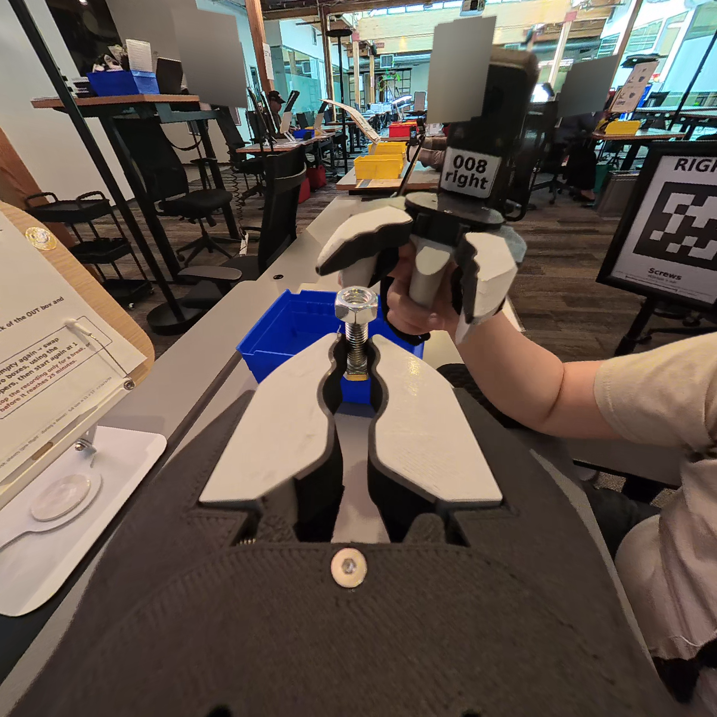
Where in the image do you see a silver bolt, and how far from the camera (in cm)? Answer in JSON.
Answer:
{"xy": [355, 346], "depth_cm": 13.1}

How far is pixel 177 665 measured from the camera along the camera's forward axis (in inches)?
1.59

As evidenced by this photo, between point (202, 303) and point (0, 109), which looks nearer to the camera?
point (202, 303)

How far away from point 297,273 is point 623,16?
7.324 metres

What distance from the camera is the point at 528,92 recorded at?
0.574 feet

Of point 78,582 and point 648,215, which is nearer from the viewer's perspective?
point 78,582

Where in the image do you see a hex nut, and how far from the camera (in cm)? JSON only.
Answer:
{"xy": [356, 304], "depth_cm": 11.6}

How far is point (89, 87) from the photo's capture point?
173.8cm

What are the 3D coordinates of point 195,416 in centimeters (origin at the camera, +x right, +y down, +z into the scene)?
(-27.7, 9.9, 51.2)

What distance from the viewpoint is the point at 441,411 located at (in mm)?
86

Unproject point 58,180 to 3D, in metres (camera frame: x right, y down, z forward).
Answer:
(-3.897, -2.319, 3.912)

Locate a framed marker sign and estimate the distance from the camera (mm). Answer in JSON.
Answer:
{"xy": [679, 225], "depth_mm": 631}

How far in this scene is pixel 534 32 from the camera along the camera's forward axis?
4759mm

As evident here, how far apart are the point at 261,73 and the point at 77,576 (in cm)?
692.4

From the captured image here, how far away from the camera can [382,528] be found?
0.363 m

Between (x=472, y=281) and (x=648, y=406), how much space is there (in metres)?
0.305

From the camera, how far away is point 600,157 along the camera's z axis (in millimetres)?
4010

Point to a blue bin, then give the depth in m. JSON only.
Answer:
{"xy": [287, 341], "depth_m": 0.643}

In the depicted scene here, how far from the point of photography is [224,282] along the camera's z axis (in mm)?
1158

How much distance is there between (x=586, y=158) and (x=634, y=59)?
117.6 centimetres

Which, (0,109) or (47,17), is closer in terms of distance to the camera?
(0,109)
